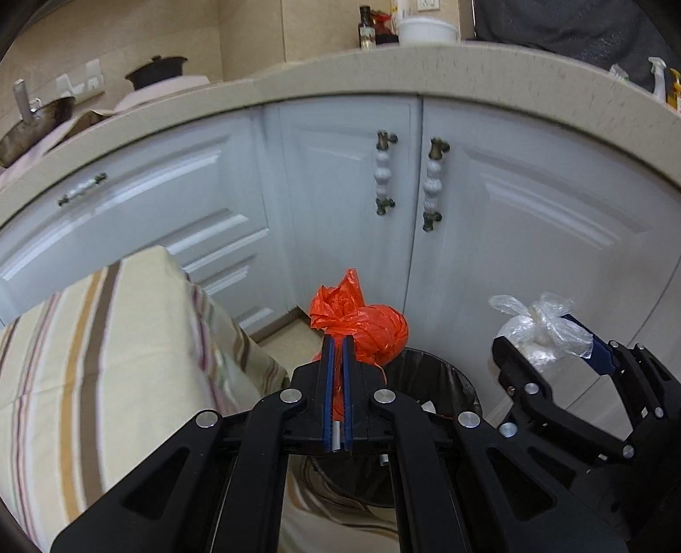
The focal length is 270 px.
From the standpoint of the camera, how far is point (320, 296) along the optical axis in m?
0.15

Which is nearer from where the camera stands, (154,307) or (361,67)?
(154,307)

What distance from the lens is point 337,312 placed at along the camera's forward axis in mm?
143

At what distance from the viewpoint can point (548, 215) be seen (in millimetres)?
212

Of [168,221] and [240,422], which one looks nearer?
[240,422]

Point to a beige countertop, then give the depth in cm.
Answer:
(491, 70), 15.9 cm

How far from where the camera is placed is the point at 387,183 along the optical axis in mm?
334

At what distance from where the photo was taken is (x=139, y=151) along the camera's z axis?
0.37 metres

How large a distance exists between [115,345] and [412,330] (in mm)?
456

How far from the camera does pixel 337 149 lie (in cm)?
40.8

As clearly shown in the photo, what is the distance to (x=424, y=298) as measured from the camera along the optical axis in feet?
1.37

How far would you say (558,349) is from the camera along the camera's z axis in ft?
0.39

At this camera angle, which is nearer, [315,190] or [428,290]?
[428,290]

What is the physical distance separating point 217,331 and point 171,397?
7.10 inches

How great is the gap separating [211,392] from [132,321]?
11.1 centimetres

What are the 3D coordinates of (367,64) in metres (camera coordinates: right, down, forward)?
(0.034, -0.257, 0.251)

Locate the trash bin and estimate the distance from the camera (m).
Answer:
(443, 380), 0.409 m

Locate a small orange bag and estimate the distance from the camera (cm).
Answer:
(365, 329), 13.6 cm

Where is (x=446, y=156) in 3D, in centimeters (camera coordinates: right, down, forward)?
(12.5, -14.1, 27.7)

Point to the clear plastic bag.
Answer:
[542, 329]

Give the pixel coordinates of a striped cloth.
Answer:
(99, 366)

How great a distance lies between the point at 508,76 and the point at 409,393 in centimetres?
47.2
